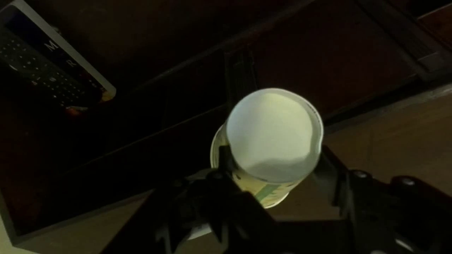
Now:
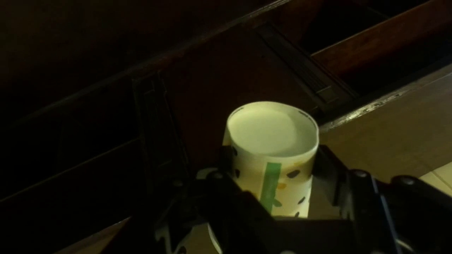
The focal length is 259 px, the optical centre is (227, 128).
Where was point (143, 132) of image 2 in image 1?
[230, 99]
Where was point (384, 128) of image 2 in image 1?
out of view
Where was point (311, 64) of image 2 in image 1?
[417, 28]
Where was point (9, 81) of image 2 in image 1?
[132, 55]
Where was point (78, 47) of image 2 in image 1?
[182, 24]
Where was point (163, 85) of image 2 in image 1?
[251, 57]
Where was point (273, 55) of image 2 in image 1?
[370, 22]
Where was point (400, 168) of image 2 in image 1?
out of view
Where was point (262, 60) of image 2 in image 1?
[356, 28]
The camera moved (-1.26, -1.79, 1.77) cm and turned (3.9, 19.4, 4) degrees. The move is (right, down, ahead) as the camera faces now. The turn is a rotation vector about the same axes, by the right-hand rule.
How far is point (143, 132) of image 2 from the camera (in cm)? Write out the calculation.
Same point in image 1: (230, 99)
Lens distortion: small
Corrected for the turn = (230, 99) rotated by (-3.9, -19.4, -4) degrees = (138, 119)
Shift in y = 119 - 132 = -13 px
Pixels from centre = 119 - 128 = -9 px
Depth = (focal length * move down - pixels from centre * move ahead) / shift = (259 * (-1.79) - (-9) * 1.77) / (-13) = (-463.61 - (-15.93)) / (-13) = -447.68 / (-13) = 34.4 cm
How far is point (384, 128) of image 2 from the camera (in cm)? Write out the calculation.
Same point in image 1: out of view, so can't triangulate
Depth by eye: about 29.6 cm
